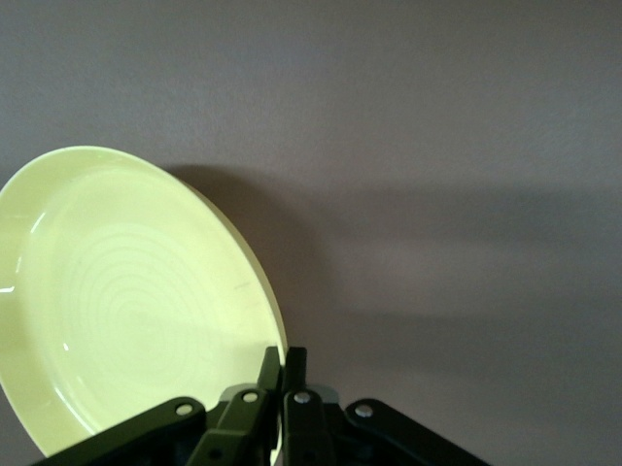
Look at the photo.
How far is point 474,416 located from point 417,150 in centimeters? Number only.

15.9

Is point 229,279 set back farther from the camera than point 190,42?

No.

So how far away from us is point 564,71 in this picture in centimeters? Number only.

18.7

Which one is more in the foreground, point 15,204 or point 474,416?

point 15,204

What is the depth value of point 460,95 in centimeters? Number only.

19.3

depth from camera for point 417,150
(in centimeters) Number only.

20.0

Give an estimate of the distance between point 15,204 and point 564,71. (in centimeters) Number only.

28.1

